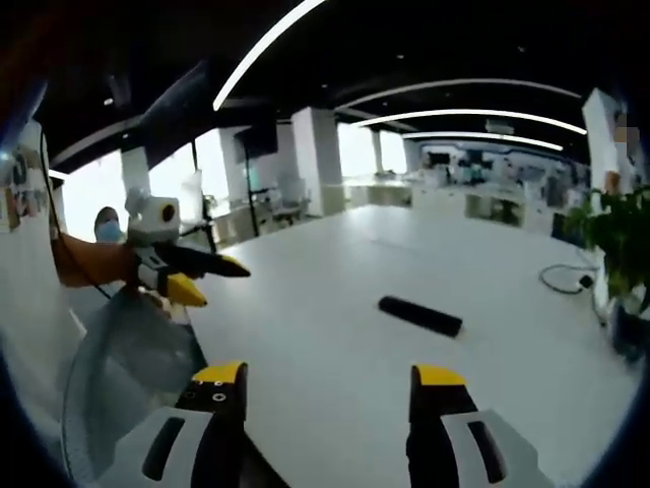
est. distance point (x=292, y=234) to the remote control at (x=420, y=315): 0.67 m.
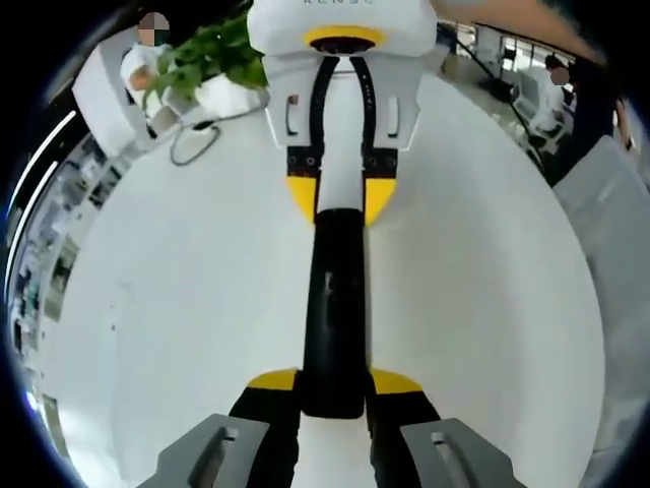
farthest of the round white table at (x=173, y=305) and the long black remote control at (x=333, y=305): The round white table.
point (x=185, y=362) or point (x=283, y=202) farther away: Point (x=283, y=202).
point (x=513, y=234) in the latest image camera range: 0.16 m.
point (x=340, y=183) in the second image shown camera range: 0.21 m.
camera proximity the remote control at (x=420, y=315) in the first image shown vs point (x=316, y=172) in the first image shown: The remote control at (x=420, y=315) in the first image shown.
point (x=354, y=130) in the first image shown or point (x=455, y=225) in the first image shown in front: Point (x=455, y=225) in the first image shown.
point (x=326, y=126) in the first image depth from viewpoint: 3.57 m.
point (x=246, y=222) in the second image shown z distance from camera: 0.20 m.
